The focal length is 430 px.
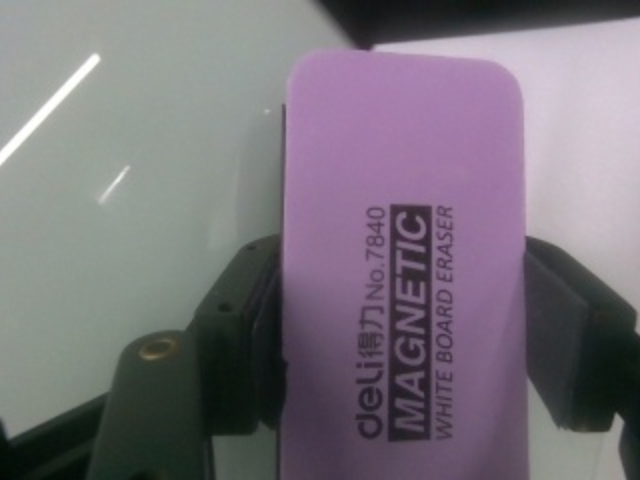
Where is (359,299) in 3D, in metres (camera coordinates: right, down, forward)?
(0.007, 0.011, 0.077)

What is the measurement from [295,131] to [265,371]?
0.142 ft

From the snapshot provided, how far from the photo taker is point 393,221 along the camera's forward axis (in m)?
0.078

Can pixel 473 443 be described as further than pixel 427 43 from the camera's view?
No

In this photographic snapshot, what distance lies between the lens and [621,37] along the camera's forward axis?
0.333 metres

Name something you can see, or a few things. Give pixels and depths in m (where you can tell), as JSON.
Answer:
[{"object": "board", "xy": [81, 201]}, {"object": "eraser", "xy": [401, 261], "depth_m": 0.077}]

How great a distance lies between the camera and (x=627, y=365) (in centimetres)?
6.1

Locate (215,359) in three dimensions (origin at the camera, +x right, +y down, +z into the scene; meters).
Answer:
(-0.016, 0.018, 0.067)

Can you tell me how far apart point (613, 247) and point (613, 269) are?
15mm

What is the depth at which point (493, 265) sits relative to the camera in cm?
7.7

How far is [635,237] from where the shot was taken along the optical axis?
0.785ft

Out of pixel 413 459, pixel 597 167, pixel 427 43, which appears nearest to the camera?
pixel 413 459

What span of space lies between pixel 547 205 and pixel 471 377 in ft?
0.792

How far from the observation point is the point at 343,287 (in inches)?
3.05

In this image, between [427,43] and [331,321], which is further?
[427,43]

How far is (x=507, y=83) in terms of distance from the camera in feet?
0.264

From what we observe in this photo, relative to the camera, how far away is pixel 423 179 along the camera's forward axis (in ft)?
0.258
